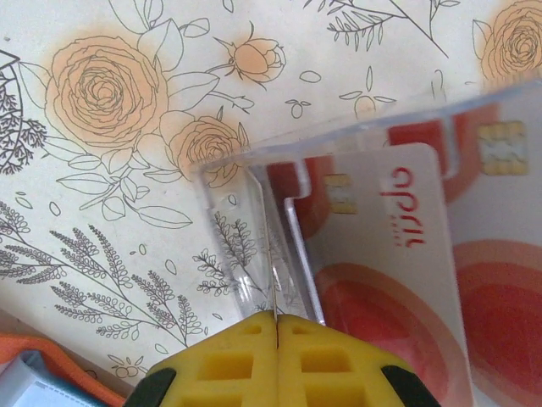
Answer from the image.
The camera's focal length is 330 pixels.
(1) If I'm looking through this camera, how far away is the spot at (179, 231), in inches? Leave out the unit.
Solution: 5.2
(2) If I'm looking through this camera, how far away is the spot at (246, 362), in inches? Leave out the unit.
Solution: 2.8
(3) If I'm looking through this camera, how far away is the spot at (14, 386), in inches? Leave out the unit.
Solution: 4.6
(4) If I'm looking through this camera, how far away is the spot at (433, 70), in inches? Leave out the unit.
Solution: 5.4
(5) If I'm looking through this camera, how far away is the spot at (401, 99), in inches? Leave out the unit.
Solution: 5.4
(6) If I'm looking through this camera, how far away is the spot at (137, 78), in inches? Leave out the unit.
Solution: 4.7
